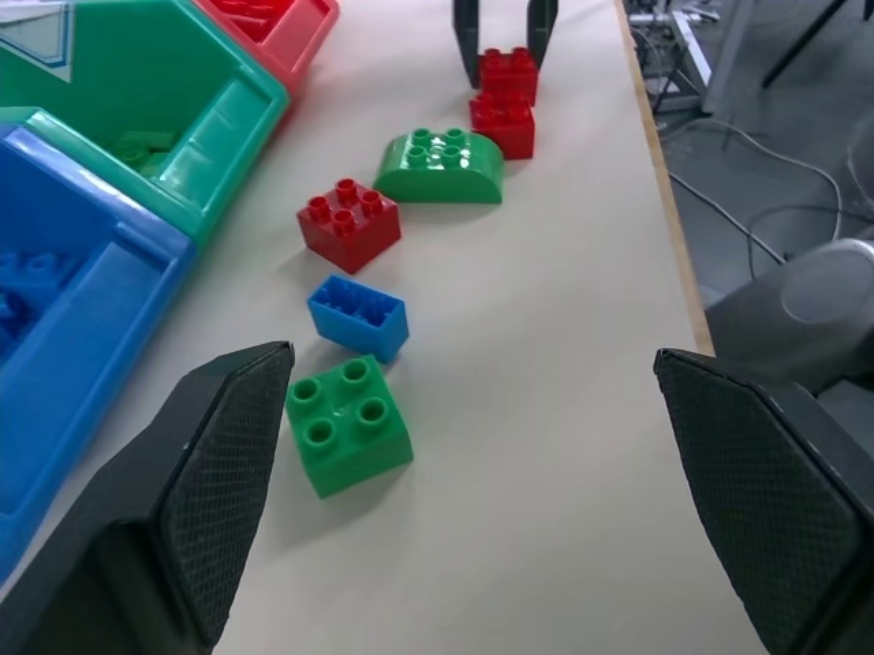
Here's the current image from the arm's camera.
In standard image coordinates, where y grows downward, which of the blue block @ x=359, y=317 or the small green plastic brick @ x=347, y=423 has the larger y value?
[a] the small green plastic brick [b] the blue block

a

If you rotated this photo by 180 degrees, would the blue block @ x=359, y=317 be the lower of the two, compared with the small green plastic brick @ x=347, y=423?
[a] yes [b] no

a

